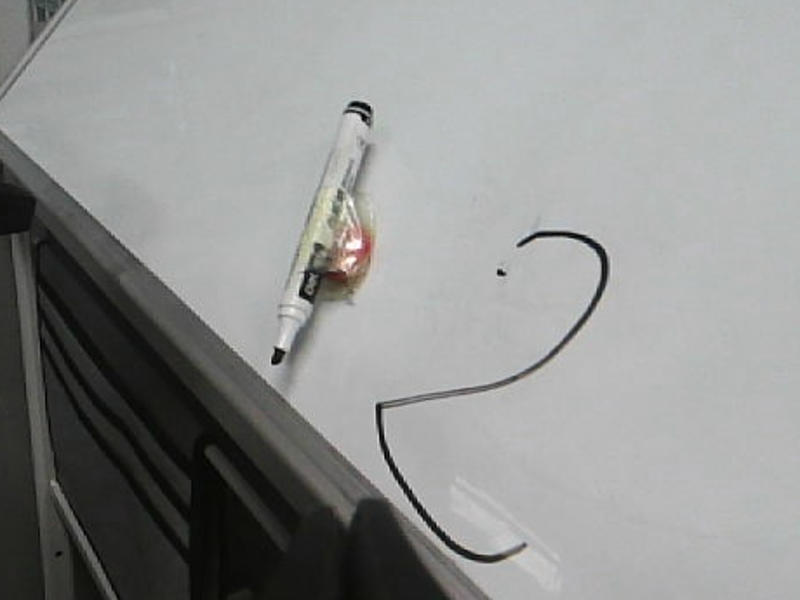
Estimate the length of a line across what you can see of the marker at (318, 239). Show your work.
Real size ≈ 13.3 cm
Edges: (275, 364), (366, 105)
Apparent size = √((366 − 275)² + (364 − 105)²) = 275 px
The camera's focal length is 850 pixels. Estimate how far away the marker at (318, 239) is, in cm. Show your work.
Depth = focal length × real size / apparent size = 850 × 13.3 / 275 = 41.1 cm
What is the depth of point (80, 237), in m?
0.571
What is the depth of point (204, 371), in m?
0.425
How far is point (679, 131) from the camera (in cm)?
31.8
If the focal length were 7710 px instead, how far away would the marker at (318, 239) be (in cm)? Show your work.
Depth = focal length × real size / apparent size = 7710 × 13.3 / 275 = 372.9 cm
